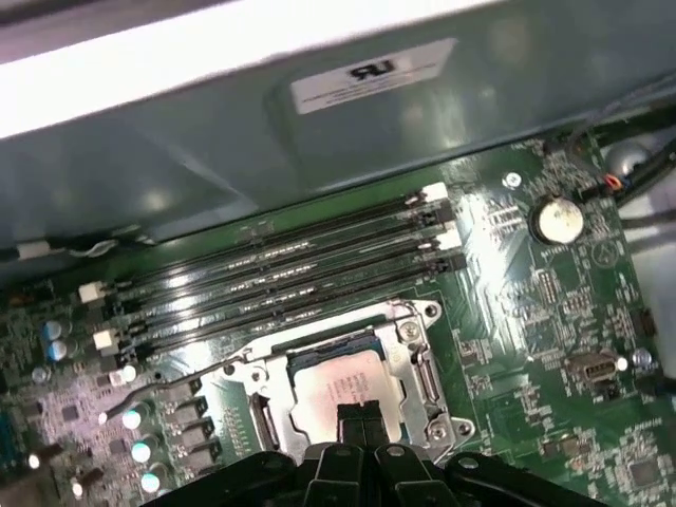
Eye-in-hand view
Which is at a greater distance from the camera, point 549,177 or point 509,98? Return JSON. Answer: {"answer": "point 549,177"}
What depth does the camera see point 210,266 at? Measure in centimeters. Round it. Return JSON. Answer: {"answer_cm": 19}
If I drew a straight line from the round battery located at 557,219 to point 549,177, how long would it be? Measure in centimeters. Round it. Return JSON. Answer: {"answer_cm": 2}
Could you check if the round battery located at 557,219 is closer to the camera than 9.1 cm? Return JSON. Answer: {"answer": false}
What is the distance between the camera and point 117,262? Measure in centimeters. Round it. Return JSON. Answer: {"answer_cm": 19}
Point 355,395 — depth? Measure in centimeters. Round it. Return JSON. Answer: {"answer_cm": 18}
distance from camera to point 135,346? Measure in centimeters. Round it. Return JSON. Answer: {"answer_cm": 18}
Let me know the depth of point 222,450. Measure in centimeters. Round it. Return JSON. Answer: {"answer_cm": 19}
